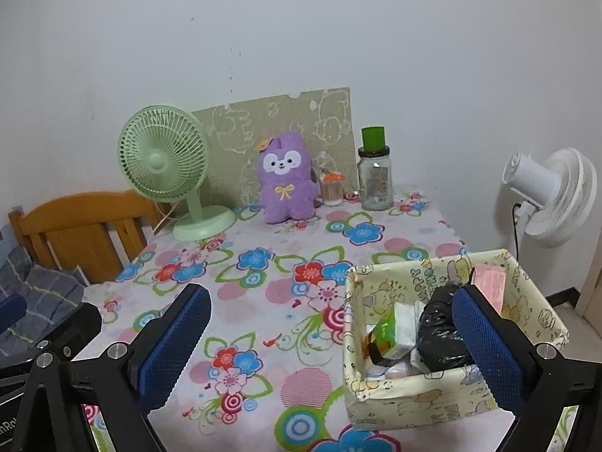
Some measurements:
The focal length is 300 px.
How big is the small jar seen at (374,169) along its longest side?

Around 18.9 cm

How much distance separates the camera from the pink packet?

Around 25.9 cm

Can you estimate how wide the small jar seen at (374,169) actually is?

Around 7.5 cm

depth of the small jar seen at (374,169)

Around 65.2 cm

